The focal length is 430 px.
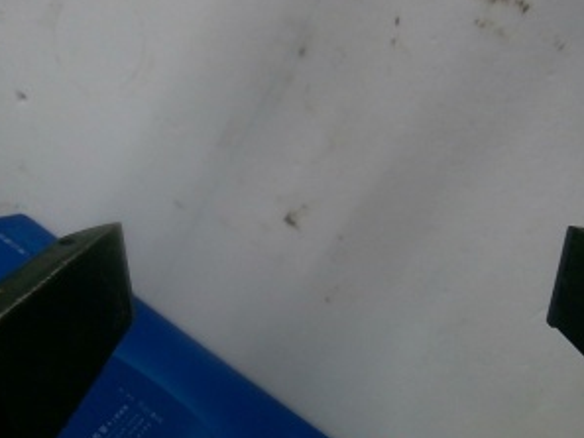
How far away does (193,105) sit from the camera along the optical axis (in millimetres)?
203

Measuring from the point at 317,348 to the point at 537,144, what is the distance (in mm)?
136

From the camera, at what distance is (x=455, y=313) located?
19.5 centimetres

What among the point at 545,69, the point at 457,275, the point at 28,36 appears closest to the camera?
the point at 545,69

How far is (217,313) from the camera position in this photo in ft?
0.726

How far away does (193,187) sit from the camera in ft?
0.692

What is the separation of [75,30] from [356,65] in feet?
0.451

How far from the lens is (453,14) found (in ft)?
0.565

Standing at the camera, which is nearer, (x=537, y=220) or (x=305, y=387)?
(x=537, y=220)

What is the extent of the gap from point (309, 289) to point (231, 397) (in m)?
0.064

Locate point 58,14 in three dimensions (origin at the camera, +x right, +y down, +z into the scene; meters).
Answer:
(-0.114, -0.099, 0.208)

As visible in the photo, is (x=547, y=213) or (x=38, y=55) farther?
(x=38, y=55)

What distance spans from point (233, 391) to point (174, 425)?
4.2cm

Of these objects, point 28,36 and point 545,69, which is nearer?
point 545,69

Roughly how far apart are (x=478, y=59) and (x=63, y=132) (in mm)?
200

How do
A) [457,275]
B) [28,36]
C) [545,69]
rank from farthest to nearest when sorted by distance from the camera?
[28,36], [457,275], [545,69]

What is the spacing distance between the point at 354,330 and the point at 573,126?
12.9 centimetres

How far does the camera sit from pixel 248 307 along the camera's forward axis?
0.217 m

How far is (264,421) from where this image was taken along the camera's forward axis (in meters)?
0.203

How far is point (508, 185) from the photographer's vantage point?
0.180 metres

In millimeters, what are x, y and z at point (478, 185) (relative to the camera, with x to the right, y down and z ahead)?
(81, -14, 183)

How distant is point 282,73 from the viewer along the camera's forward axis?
0.628 feet

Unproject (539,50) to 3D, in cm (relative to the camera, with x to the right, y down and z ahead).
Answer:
(9.9, -6.7, 16.8)
